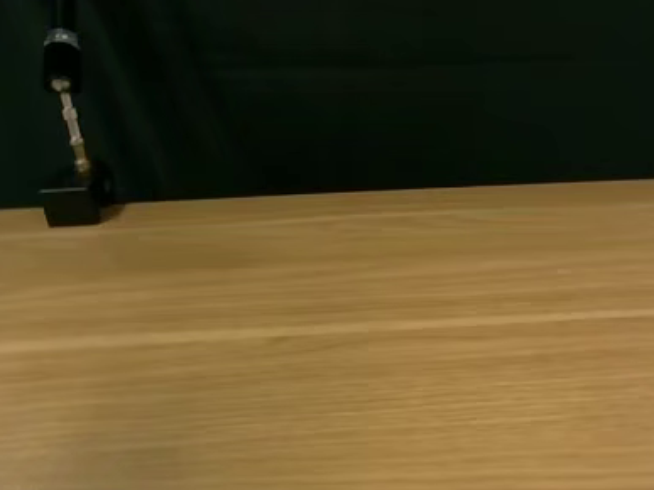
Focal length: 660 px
Need the closer of the surface at (220, 190) and the surface at (541, 255) to the camera. -> The surface at (541, 255)
Give me the depth of the surface at (340, 102). Answer in cm. -> Roughly 70.4 cm
Tell me the distance between the camera and the surface at (354, 125). Answer in cm. -> Roughly 71.5 cm
Could you estimate how far the surface at (286, 348) is from the camera? Answer in cm. -> Roughly 40.2 cm
What's the z-distance of the surface at (575, 421) from the camera? Answer in cm. -> Roughly 32.7 cm
